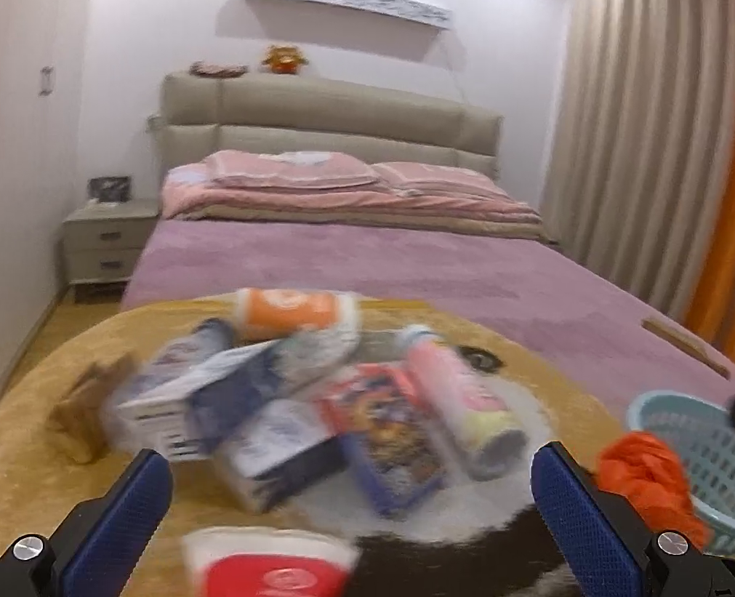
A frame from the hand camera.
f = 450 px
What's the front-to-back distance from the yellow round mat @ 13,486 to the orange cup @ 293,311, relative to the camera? 0.202 m
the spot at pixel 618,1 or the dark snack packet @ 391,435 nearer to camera the dark snack packet @ 391,435
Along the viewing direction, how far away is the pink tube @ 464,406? 0.317 m
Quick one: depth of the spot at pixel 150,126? 2.072 m
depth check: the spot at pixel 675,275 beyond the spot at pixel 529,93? no
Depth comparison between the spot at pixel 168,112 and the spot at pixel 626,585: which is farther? the spot at pixel 168,112
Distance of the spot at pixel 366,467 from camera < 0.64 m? yes
